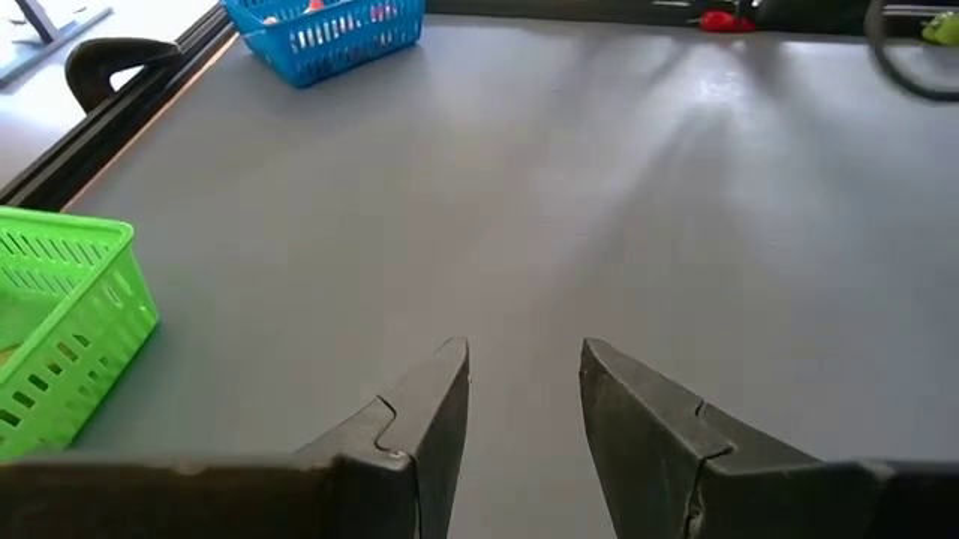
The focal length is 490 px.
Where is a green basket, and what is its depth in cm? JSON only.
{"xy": [78, 309], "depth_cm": 19.0}
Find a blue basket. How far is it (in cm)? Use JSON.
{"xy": [327, 39], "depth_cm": 37.6}
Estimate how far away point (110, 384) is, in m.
0.220
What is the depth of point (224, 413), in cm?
21.6
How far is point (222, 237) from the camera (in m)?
0.286
